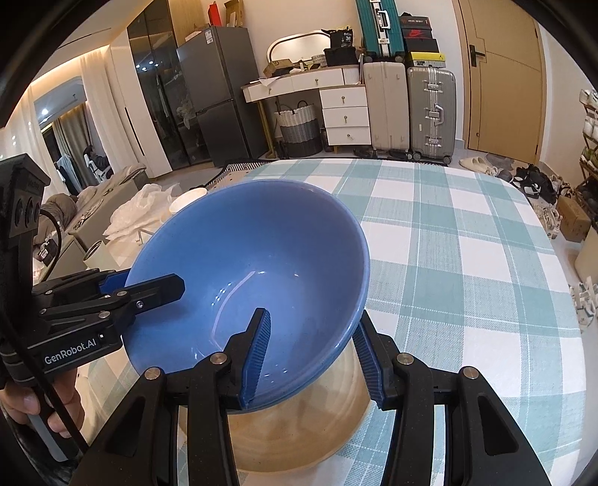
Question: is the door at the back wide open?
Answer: no, the door is closed.

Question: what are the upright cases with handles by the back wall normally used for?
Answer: they're used for carrying clothes and belongings when travelling.

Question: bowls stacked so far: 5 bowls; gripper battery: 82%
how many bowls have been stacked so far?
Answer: 5 bowls

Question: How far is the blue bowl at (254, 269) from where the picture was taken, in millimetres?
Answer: 202 mm

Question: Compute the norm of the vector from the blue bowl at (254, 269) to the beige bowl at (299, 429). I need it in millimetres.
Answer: 151 mm

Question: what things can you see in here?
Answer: there's a blue bowl, a beige dish, a checked tablecloth, suitcases, a fridge, a white desk with drawers, a mirror, a door and some shoes.

